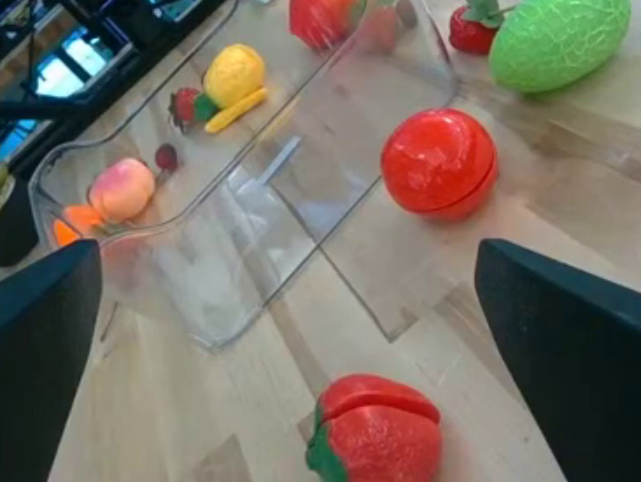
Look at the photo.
**Question:** From the camera's view, does putting your hand on the right side of the green fruit located at column 563, row 30 and pushing move the green fruit located at column 563, row 30 toward the red ball?
**Answer:** yes

**Question:** Which side of the green fruit located at column 563, row 30 would I tap, right or left as seen in the image, to move it closer to the red ball?
**Answer:** right

**Question:** Scrolling through this picture from its upper end, which of the green fruit located at column 563, row 30 or the red ball do you come across first?
**Answer:** the green fruit

**Question:** Should someone who says the red strawberry located at column 477, row 18 appears right of the gripper in the wrist camera view be corrected?
**Answer:** no

